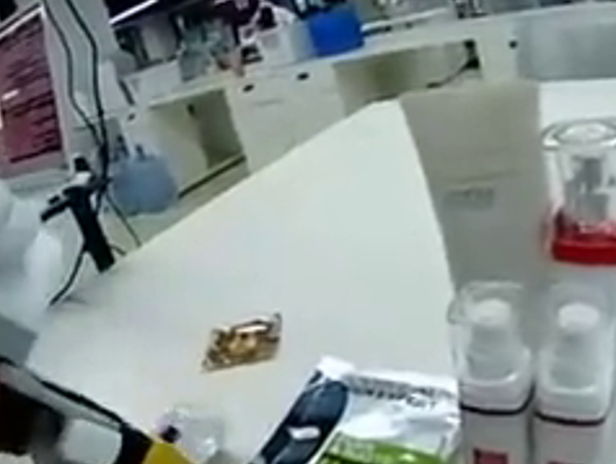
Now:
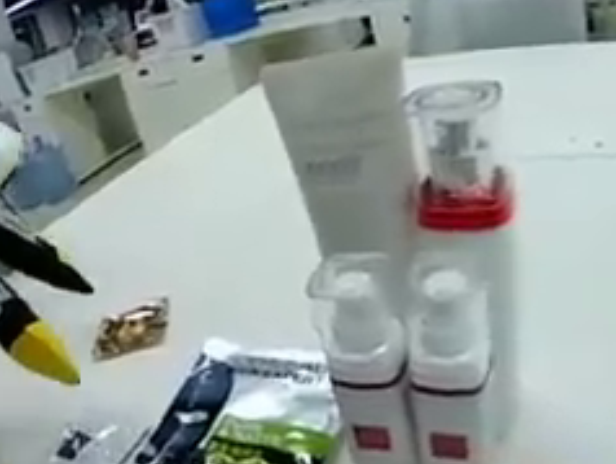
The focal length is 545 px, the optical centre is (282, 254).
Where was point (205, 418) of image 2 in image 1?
[317, 435]
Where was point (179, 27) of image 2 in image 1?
[285, 43]
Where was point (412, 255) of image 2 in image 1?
[545, 286]
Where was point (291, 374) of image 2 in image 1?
[405, 397]
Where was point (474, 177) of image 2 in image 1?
[606, 213]
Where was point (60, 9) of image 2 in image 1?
[164, 21]
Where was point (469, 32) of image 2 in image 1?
[575, 60]
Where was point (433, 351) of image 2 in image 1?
[561, 381]
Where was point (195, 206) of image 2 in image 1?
[307, 224]
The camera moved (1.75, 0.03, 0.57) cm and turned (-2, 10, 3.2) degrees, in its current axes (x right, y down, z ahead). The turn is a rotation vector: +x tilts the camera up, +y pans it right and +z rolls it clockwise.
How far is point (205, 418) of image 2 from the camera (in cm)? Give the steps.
Match in image 1: (317, 435)
Lens distortion: too large to triangulate
Depth ≈ 31.0 cm
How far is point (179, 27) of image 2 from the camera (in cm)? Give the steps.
Match in image 1: (285, 43)
Lens distortion: too large to triangulate
Depth ≈ 284.0 cm
